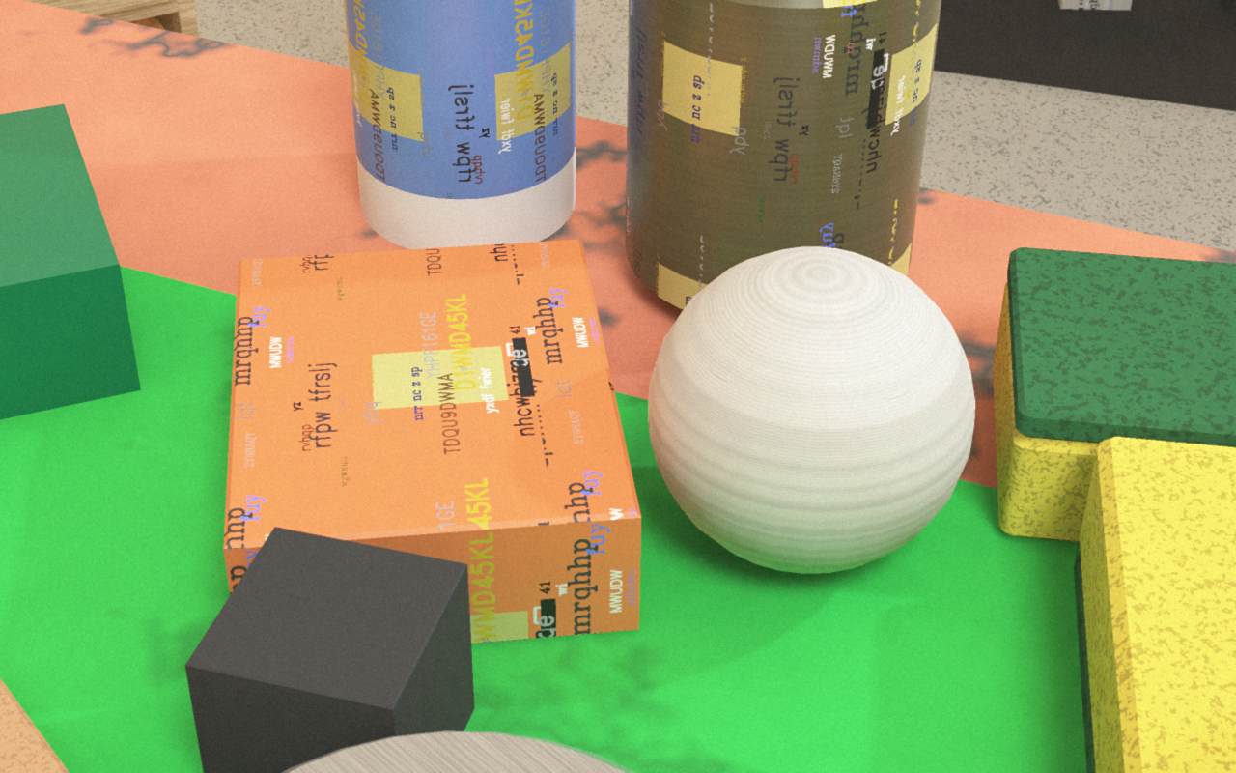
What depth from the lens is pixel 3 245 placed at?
0.38 m

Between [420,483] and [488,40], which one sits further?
[488,40]

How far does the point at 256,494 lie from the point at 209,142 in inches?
6.93

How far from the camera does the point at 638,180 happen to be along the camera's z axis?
0.40 meters

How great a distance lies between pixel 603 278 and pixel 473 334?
7.3 centimetres

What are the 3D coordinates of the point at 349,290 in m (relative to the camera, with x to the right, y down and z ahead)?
(-0.051, -0.018, 0.372)

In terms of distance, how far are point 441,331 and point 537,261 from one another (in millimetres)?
30

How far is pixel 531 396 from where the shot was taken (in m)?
0.34

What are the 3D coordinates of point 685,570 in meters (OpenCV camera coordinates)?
(0.012, 0.033, 0.348)

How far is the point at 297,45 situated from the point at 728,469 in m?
1.88

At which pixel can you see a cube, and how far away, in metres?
(330, 653), 0.285 metres

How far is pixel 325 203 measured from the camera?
1.485 ft

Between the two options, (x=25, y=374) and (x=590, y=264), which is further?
(x=590, y=264)

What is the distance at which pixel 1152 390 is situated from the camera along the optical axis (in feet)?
1.13

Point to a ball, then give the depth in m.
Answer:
(811, 410), 0.312 m

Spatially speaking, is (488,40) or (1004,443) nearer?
(1004,443)

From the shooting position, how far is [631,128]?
403 mm

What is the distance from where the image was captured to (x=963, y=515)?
1.186 ft

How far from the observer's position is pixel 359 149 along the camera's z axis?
1.429 ft
